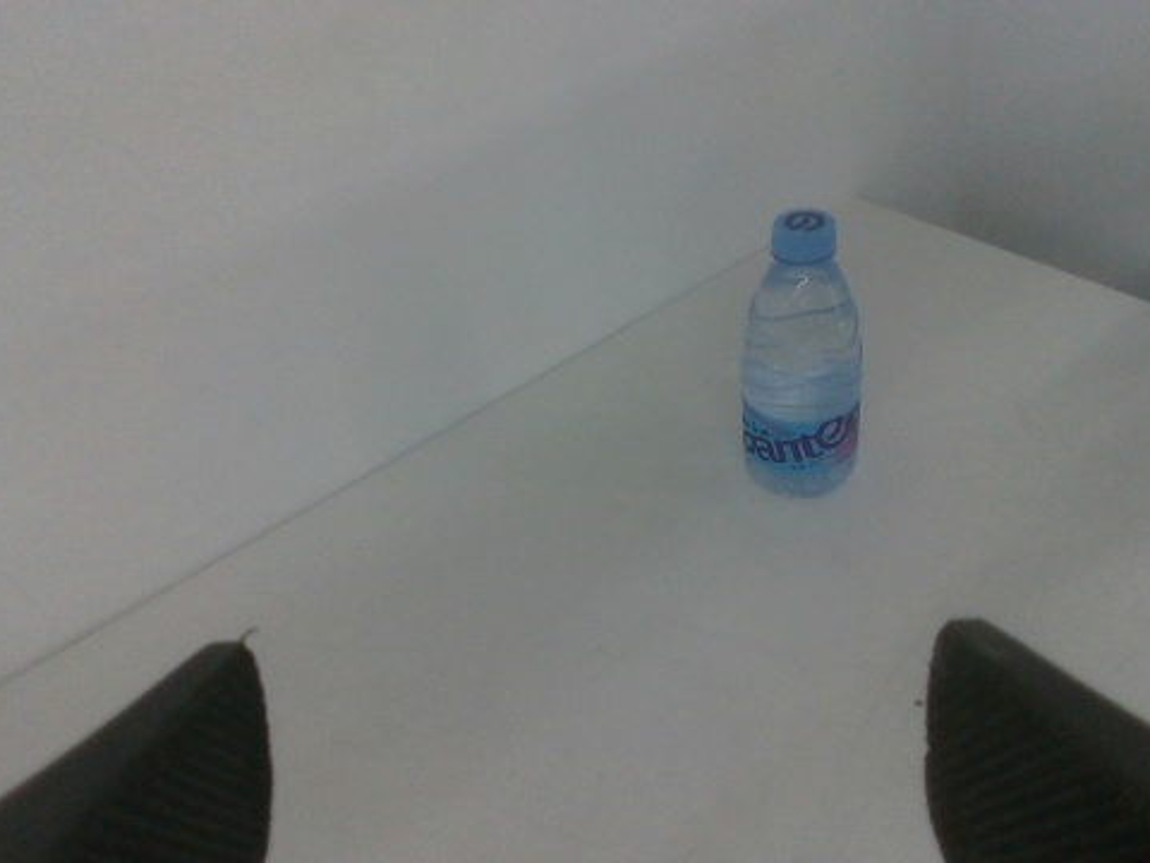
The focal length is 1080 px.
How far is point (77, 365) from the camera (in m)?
0.539
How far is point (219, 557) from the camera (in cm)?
65.2
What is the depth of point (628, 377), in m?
0.731
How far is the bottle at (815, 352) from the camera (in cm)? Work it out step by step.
Real size ≈ 6.0 cm
Edge pixels: (743, 352), (861, 352)
Size in the image = 861 - 743 = 118 px
Distance from the camera = focal length * real size / size in the image = 1080 * 6.0 / 118 = 54.9 cm
